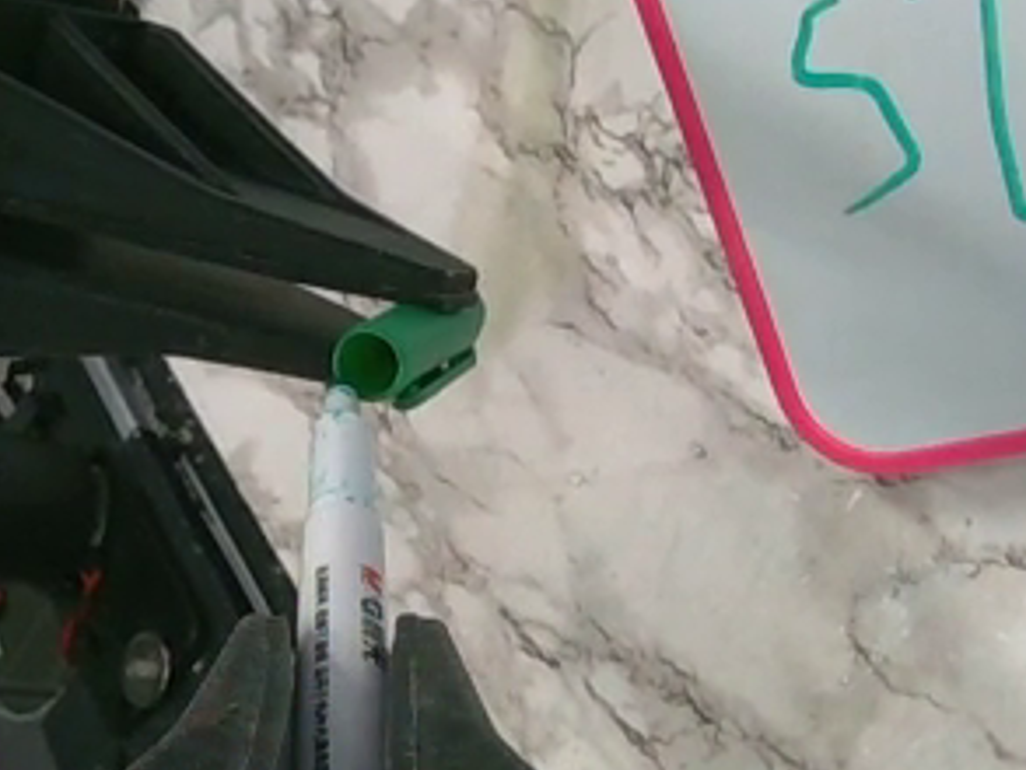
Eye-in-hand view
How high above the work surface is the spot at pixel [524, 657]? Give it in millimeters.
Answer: 0
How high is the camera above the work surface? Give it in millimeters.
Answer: 345
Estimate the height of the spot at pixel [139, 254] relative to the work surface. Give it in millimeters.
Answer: 230
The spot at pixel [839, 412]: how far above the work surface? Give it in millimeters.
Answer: 34
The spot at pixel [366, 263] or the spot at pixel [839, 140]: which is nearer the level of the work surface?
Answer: spot at pixel [839, 140]
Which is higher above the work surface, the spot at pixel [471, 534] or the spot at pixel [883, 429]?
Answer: spot at pixel [883, 429]
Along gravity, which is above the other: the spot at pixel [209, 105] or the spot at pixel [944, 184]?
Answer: spot at pixel [209, 105]
